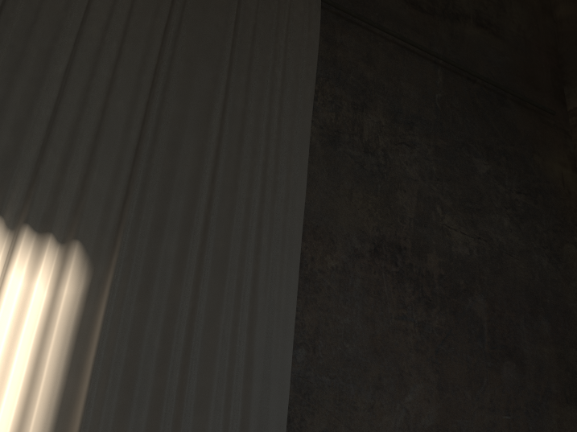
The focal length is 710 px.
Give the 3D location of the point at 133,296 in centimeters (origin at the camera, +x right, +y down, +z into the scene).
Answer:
(-120, 62, 544)

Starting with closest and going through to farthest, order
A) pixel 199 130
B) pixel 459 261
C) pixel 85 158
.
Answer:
pixel 85 158 < pixel 199 130 < pixel 459 261

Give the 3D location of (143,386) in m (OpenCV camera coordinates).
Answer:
(-1.06, 1.24, 5.04)

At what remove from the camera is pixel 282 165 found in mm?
6902

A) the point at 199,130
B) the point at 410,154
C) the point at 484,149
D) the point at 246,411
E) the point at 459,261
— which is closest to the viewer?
the point at 246,411

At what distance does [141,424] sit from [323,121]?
405cm

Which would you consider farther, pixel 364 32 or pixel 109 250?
pixel 364 32

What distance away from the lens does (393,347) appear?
21.5ft

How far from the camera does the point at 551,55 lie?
10.8 m

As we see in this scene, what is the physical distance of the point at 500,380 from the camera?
699cm

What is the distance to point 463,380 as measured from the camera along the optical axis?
22.2 feet

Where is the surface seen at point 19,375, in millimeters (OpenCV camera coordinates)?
(-1850, 1085, 4693)

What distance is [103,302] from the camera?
5225 millimetres

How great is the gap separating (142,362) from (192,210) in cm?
151

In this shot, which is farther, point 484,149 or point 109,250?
point 484,149

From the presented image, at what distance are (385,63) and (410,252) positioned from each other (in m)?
2.60

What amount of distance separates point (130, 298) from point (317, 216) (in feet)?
7.45

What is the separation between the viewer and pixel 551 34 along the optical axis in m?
11.1

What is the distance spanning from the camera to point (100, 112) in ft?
20.5

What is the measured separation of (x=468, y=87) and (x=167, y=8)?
160 inches

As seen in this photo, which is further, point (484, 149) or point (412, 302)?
point (484, 149)

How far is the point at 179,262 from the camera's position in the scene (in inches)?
227

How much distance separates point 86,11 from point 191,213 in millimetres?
2246
